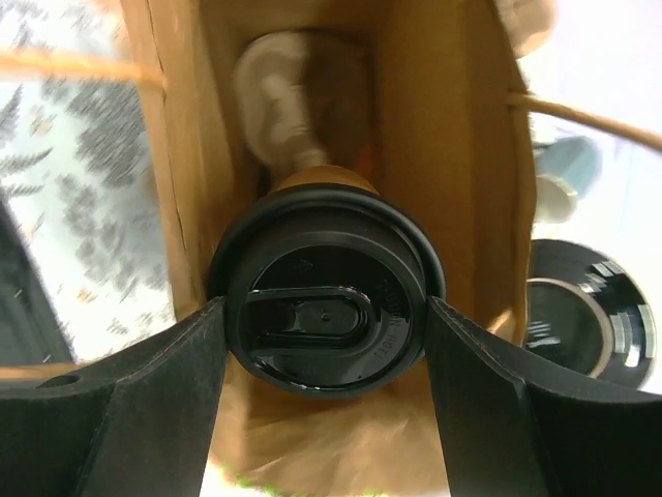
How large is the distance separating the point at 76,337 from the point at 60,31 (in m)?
0.224

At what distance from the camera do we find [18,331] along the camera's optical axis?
29.4cm

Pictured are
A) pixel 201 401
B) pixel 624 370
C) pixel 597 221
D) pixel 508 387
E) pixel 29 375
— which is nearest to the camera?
pixel 508 387

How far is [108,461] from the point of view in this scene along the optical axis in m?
0.067

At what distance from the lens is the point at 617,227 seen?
0.635m

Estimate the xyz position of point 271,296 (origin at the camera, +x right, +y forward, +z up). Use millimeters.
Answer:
(-19, 132, -14)

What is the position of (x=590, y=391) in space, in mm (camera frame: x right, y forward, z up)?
(41, 64, -22)

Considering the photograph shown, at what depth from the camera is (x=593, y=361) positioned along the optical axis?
44.5 centimetres

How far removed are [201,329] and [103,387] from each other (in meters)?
0.045

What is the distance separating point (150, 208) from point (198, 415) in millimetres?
262

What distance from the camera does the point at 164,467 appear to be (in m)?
0.088

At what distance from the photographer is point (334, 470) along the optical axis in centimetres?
15.5

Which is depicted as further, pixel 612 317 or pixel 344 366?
pixel 612 317

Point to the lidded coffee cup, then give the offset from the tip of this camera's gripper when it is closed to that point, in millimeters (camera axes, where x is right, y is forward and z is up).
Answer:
(323, 271), offset (-1, -16, 13)

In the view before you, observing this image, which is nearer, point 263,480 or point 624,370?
point 263,480

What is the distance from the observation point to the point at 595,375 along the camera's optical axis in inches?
17.41

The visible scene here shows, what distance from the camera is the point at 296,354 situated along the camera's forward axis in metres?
0.139

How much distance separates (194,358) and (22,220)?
262 millimetres
